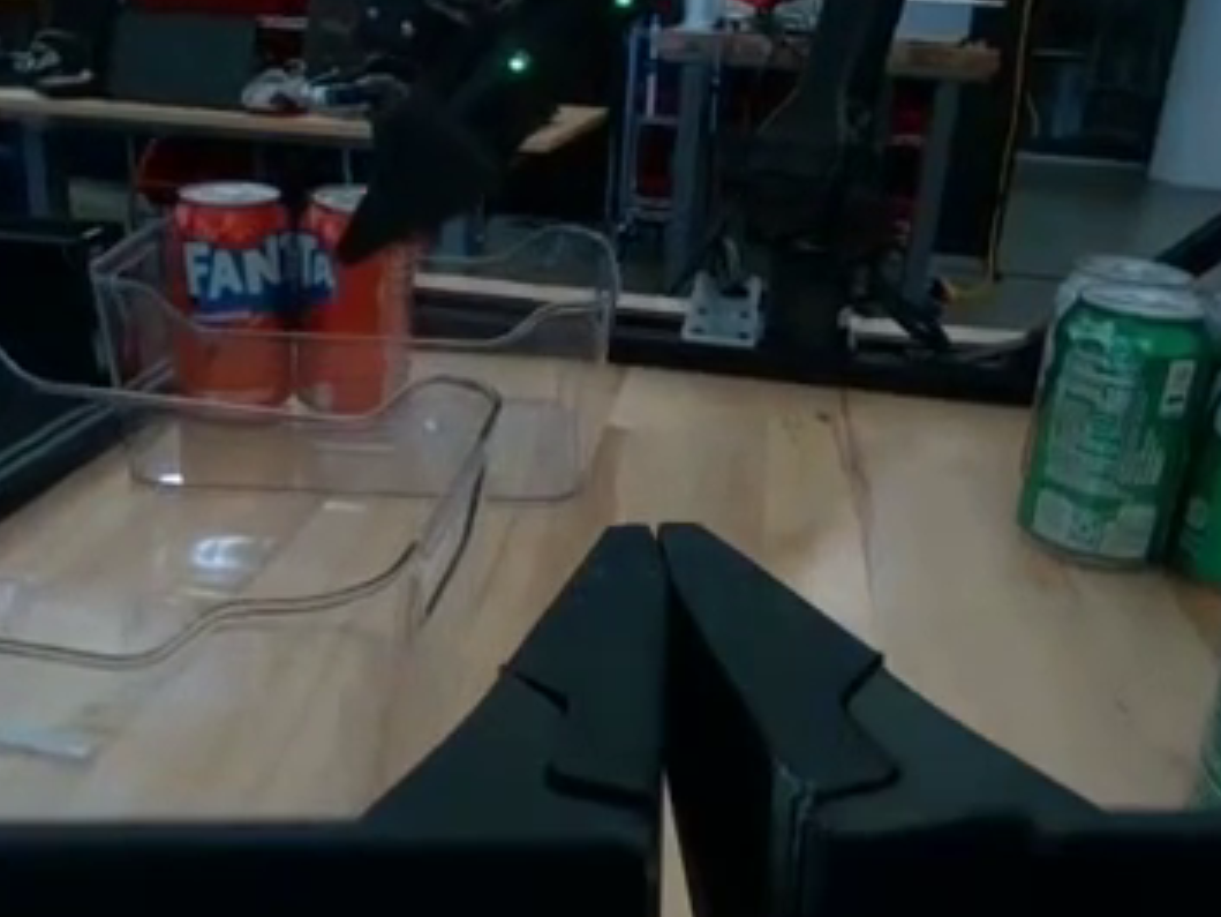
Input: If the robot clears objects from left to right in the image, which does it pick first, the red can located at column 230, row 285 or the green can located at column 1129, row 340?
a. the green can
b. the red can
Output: b
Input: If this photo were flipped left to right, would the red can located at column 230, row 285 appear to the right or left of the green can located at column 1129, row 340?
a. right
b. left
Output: a
